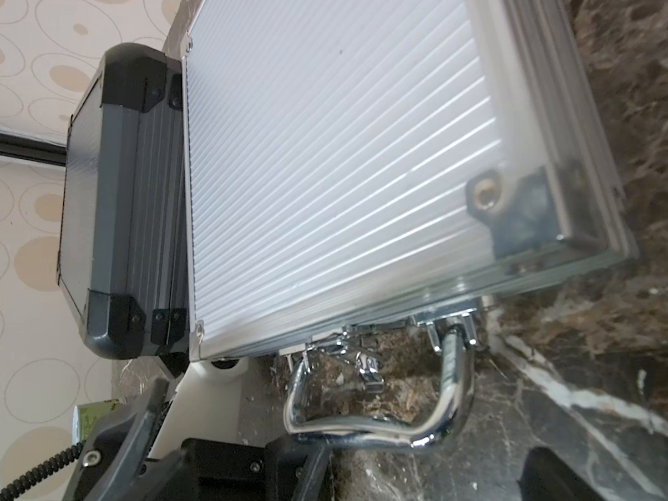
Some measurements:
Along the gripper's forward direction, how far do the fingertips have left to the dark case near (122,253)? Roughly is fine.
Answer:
about 7 inches
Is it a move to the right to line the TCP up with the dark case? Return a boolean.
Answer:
false
